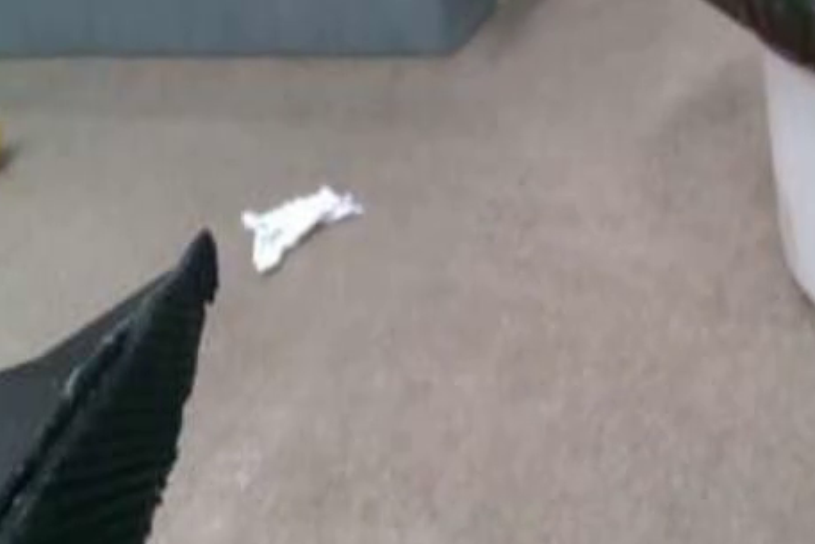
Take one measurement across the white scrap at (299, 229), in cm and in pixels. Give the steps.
Real size ≈ 10.9 cm
Edges: (253, 244), (362, 209)
Apparent size = sqrt((362 - 253)^2 + (244 - 209)^2) = 114 px
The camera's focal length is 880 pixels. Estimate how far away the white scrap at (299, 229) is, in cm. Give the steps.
Depth = focal length * real size / apparent size = 880 * 10.9 / 114 = 84.1 cm
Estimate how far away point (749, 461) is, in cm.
55.5
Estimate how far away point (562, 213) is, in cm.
79.7
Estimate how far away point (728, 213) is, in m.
0.737
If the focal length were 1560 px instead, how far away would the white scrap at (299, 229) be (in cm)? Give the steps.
Depth = focal length * real size / apparent size = 1560 * 10.9 / 114 = 149.2 cm
